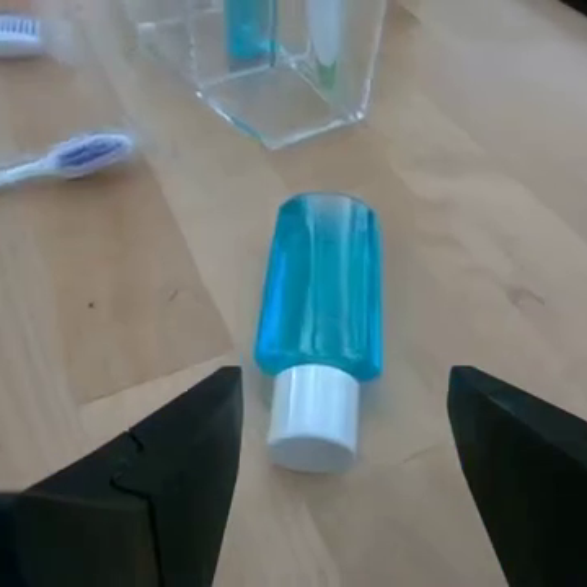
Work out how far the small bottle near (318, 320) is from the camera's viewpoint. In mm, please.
140

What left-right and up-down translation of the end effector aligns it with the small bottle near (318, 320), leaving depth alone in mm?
left by 4 / up by 0

